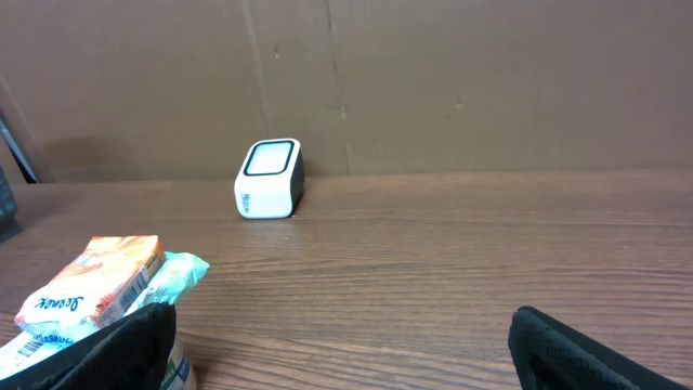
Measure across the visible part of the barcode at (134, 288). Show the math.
Real span ≈ 2.5 cm
Edge pixels: (120, 306), (146, 275)
Apparent span = √((146 − 120)² + (306 − 275)²) = 40 px
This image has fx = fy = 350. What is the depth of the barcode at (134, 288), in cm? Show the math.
Depth = focal length × real span / apparent span = 350 × 2.5 / 40 = 21.9 cm
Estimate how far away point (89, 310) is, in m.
0.20
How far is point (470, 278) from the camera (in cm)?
36.5
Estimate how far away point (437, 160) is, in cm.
60.8
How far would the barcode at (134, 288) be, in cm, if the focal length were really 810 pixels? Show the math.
Depth = focal length × real span / apparent span = 810 × 2.5 / 40 = 50.6 cm
